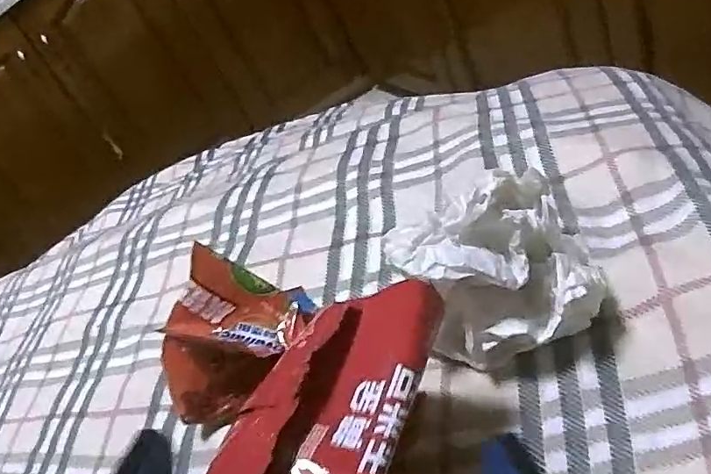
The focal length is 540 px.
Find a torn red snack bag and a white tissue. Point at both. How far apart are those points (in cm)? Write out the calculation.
Torn red snack bag: pixel (315, 436), depth ≈ 11.5 cm
White tissue: pixel (520, 282), depth ≈ 14.6 cm
Gap in the image plane ≈ 6.7 cm
Depth gap = 14.6 - 11.5 = 3.1 cm
Total distance = √(gap in the image plane² + depth gap²) = √(6.7² + 3.1²) = 7.4 cm
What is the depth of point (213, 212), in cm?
31.1
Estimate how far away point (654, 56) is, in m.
0.555
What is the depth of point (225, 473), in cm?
11.2
